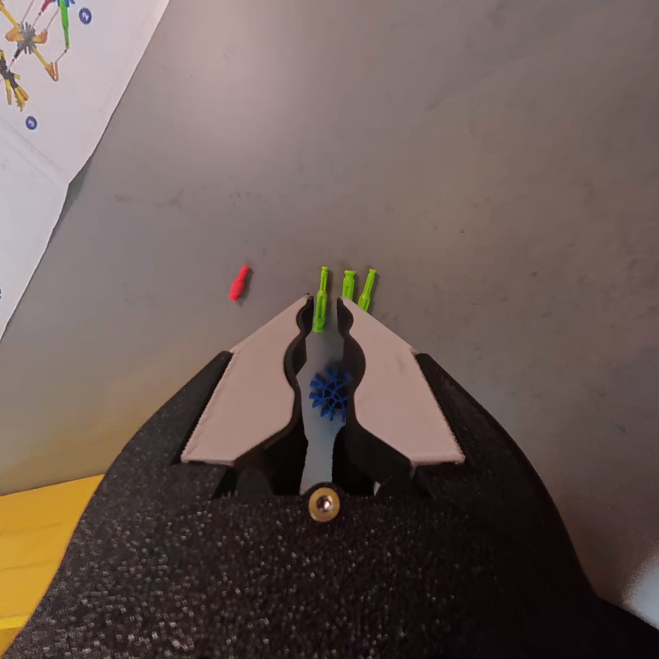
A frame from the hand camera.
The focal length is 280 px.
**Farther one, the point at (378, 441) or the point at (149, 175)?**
point at (149, 175)

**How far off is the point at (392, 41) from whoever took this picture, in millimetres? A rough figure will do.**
129

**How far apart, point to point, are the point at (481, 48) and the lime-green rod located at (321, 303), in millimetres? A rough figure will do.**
139

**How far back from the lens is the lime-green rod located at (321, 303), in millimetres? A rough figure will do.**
159

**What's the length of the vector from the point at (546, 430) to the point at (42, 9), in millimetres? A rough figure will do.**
355

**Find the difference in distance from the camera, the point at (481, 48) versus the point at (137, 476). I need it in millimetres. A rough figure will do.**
66

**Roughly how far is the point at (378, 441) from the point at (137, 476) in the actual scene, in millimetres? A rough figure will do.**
54

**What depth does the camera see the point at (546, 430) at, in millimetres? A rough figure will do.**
167

